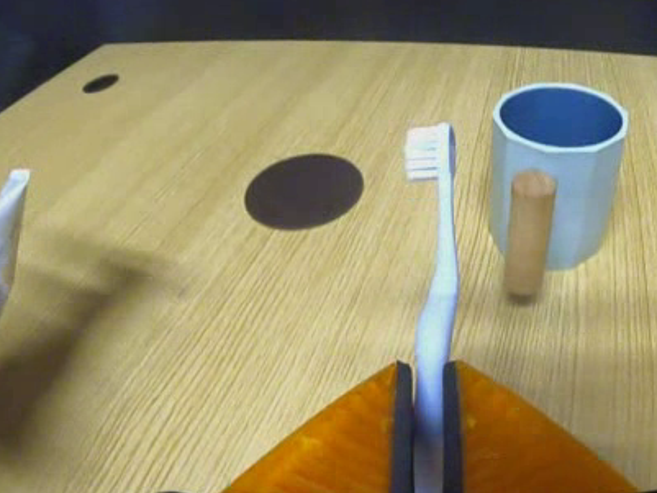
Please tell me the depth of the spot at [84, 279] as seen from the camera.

41.3 centimetres

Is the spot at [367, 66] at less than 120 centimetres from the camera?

yes

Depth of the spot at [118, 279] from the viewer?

40.8 centimetres

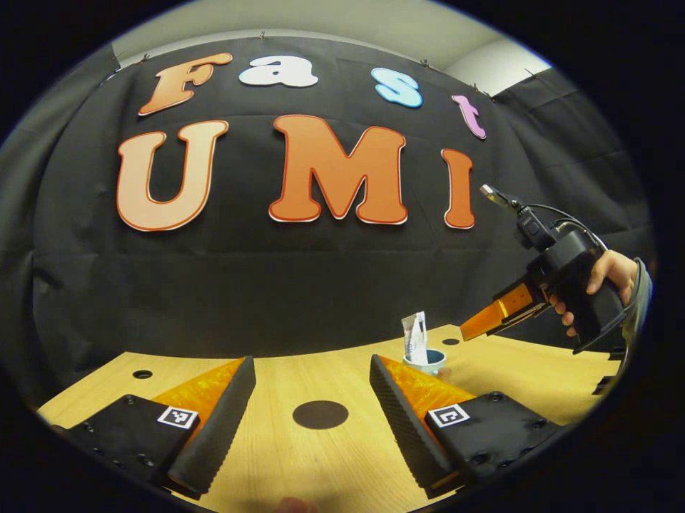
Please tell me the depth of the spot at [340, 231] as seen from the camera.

55.8 centimetres

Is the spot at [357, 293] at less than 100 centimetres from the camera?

yes

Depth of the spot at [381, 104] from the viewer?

56.7 centimetres

